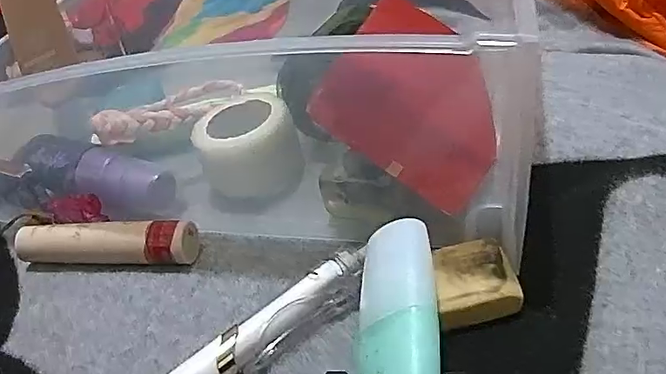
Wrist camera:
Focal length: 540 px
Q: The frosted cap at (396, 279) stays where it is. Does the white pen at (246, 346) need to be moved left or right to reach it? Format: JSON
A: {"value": "right"}
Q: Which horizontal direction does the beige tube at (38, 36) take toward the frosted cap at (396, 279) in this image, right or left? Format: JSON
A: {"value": "right"}
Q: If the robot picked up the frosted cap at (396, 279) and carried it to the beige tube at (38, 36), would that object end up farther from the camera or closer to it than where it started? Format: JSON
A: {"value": "farther"}
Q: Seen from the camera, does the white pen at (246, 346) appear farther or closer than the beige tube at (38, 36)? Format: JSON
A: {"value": "closer"}
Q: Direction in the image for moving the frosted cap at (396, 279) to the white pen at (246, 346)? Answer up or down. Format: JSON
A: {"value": "down"}
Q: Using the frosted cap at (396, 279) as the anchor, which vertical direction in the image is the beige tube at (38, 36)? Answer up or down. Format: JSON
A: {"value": "up"}
